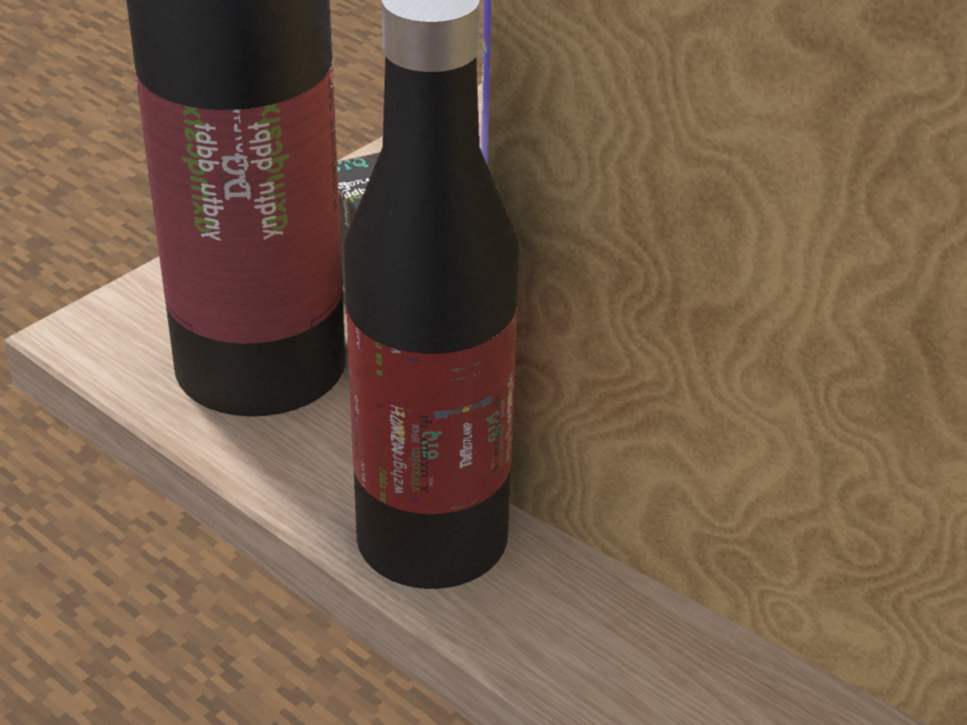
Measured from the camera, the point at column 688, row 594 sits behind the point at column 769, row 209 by 11.7 centimetres.
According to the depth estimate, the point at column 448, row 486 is 59.9 centimetres from the camera.
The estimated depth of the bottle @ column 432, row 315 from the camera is 54.9 centimetres.
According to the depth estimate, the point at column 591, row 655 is 60.8 centimetres from the camera.
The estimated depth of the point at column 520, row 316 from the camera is 60.8 centimetres.
